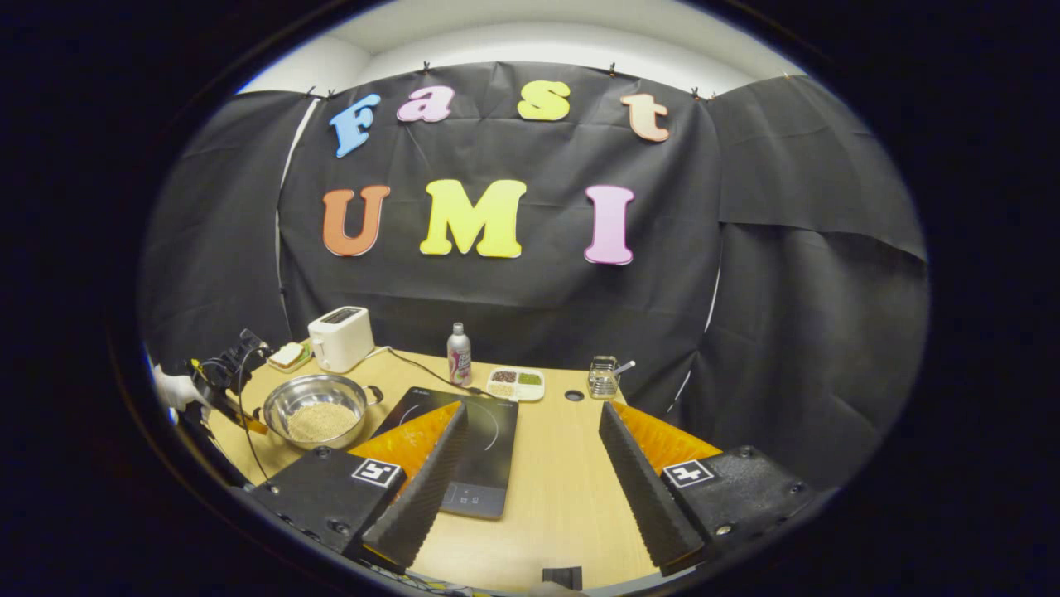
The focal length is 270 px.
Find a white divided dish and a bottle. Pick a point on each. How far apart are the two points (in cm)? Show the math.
White divided dish: at (513, 384), depth ≈ 71.9 cm
Bottle: at (458, 347), depth ≈ 67.6 cm
Offset in the image plane ≈ 19.1 cm
Depth offset = 71.9 - 67.6 = 4.3 cm
Straight-line distance = √(offset in the image plane² + depth offset²) = √(19.1² + 4.3²) = 19.6 cm
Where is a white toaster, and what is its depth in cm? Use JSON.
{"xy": [340, 332], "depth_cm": 62.2}
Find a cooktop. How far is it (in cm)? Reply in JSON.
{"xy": [476, 494], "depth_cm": 30.7}
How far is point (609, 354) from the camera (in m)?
0.944
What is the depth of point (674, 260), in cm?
84.7
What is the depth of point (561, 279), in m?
0.882
